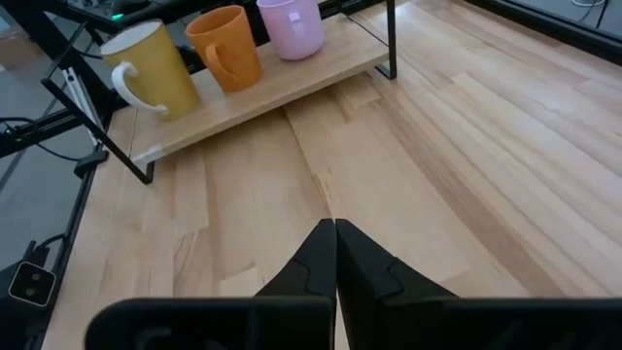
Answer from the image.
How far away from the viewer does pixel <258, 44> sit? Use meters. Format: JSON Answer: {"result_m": 0.651}
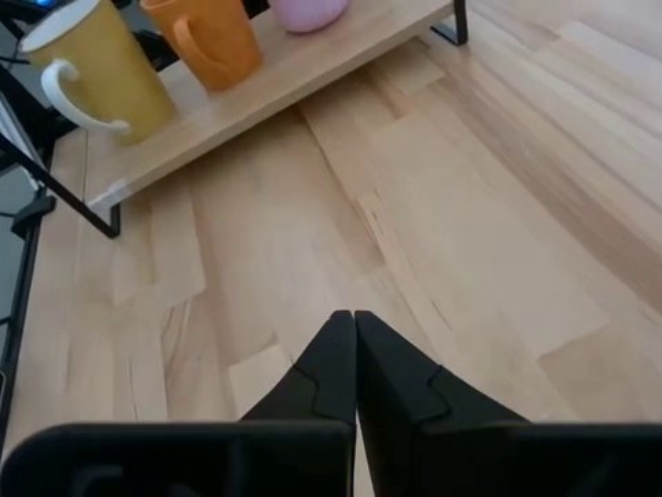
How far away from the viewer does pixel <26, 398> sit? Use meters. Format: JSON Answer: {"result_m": 0.365}
